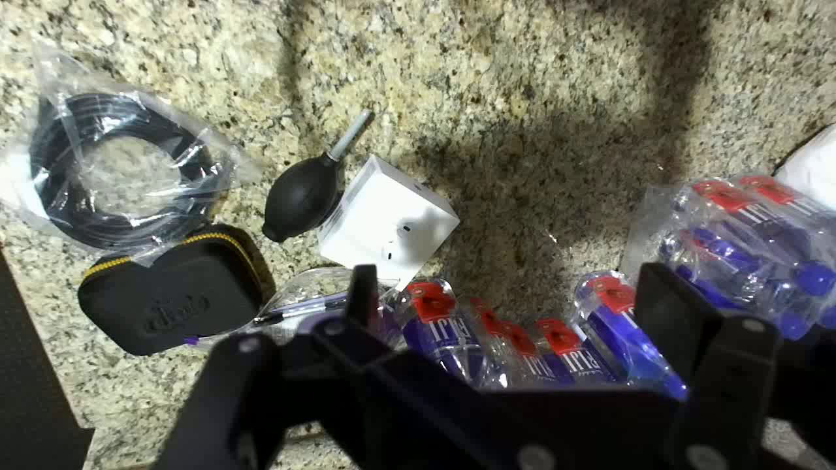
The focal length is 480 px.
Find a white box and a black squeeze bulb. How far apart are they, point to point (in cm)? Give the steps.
White box: pixel (393, 220), depth ~ 45.3 cm
Black squeeze bulb: pixel (303, 191), depth ~ 41.6 cm
Offset in the image plane ~ 8.0 cm
Depth offset = 45.3 - 41.6 = 3.7 cm
Straight-line distance = sqrt(offset in the image plane**2 + depth offset**2) = sqrt(8.0**2 + 3.7**2) = 8.8 cm
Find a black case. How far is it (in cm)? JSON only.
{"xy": [175, 301], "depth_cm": 42.2}
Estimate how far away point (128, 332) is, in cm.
42.9
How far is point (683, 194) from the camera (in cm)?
57.9
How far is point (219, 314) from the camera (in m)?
0.446
